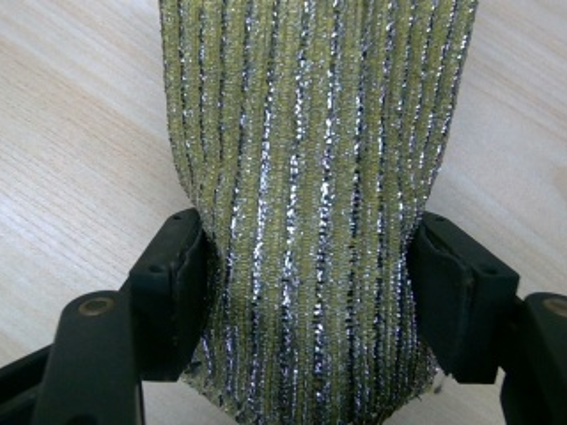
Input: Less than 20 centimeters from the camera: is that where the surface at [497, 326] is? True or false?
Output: True
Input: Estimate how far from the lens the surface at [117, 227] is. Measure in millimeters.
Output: 128 millimeters
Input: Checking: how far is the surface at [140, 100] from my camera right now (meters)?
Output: 0.132 meters
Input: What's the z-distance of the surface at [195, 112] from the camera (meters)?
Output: 0.083 meters
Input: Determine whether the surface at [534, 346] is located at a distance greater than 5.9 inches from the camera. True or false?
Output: False
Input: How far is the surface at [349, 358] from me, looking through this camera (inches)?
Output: 3.0 inches
